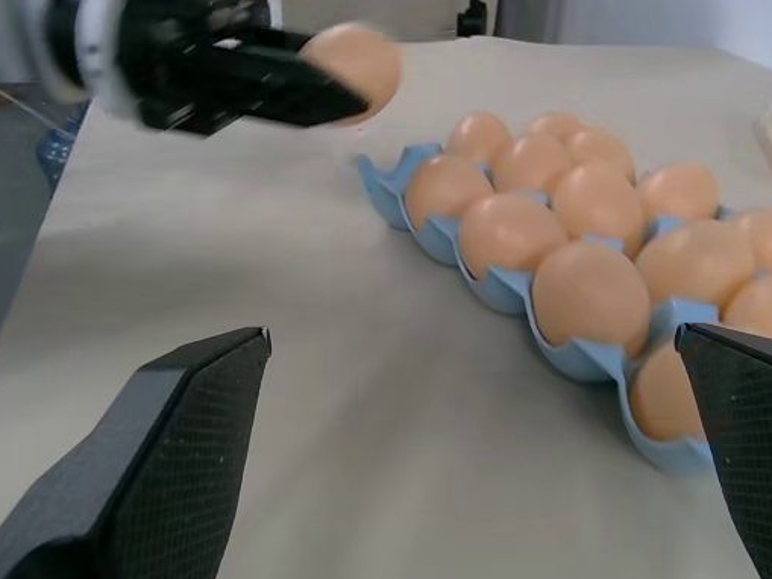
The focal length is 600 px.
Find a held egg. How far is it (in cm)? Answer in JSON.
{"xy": [352, 62], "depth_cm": 25.0}
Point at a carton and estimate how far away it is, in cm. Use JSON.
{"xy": [390, 187], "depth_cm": 28.9}
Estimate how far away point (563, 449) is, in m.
0.21
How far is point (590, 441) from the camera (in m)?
0.21
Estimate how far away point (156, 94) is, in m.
0.25
